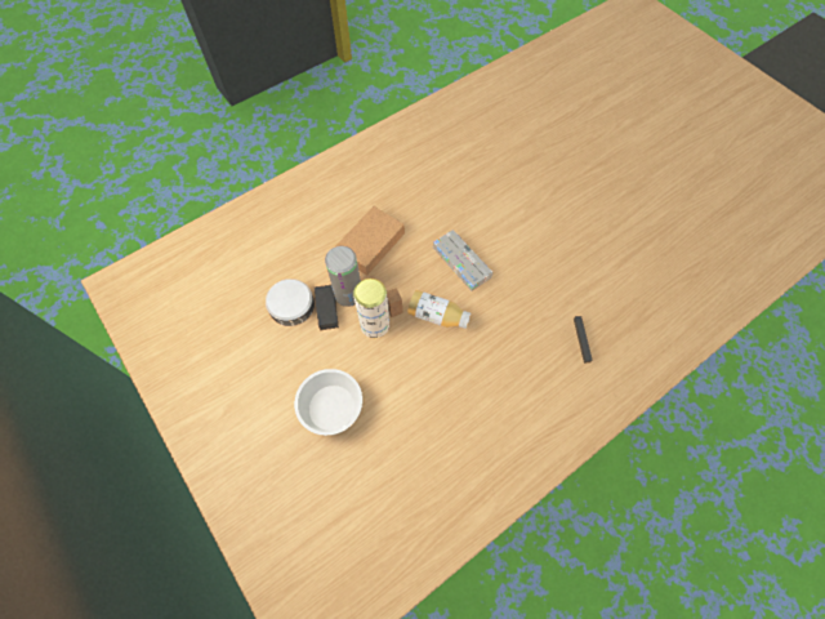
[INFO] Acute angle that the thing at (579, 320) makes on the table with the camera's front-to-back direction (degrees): 5
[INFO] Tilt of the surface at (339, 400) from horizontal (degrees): 0
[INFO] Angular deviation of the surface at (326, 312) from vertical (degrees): 90
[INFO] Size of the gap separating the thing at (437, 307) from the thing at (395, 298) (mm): 12
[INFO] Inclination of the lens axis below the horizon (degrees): 64
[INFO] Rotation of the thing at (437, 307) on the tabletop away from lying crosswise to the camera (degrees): 21
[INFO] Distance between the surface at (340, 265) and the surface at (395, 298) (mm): 119
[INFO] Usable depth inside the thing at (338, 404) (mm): 40
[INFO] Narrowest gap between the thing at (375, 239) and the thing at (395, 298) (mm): 76
